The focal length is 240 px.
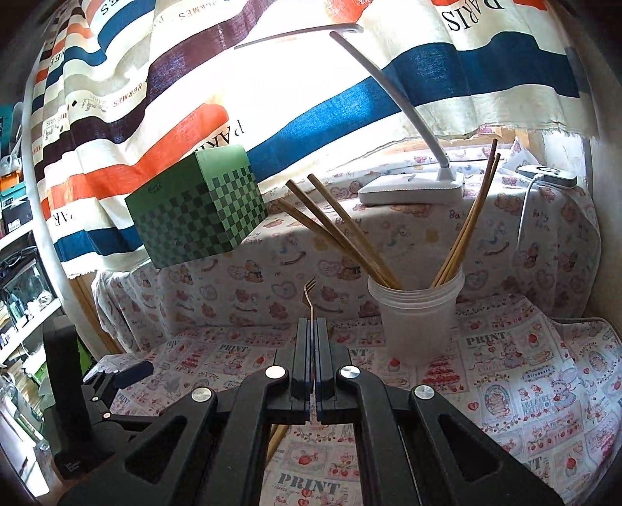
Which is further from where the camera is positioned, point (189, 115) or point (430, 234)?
point (189, 115)

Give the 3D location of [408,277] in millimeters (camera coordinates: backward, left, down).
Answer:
(-272, -118, 18)

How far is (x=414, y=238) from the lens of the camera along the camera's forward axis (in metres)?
0.254

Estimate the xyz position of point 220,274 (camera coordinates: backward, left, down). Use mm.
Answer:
(-335, 134, 17)

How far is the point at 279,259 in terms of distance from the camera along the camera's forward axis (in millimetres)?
305

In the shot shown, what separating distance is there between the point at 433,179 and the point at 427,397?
0.786 feet

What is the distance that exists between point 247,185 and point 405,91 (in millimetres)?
258

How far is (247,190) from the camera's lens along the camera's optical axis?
338mm

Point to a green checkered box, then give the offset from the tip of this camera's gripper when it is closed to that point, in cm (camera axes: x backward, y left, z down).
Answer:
(198, 218), offset (-14.2, 14.2, -9.2)

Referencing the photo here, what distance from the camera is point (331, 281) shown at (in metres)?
0.305

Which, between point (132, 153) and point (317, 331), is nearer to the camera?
point (317, 331)

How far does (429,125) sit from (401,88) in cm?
5.7

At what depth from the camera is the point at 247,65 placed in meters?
0.295

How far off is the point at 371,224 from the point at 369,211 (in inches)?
0.60

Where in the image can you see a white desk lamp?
(412,187)

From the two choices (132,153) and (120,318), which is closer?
(132,153)

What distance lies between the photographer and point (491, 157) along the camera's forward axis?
155 mm

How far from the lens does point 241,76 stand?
0.310 m

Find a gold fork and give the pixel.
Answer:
[308,296]

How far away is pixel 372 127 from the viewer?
11.77 inches
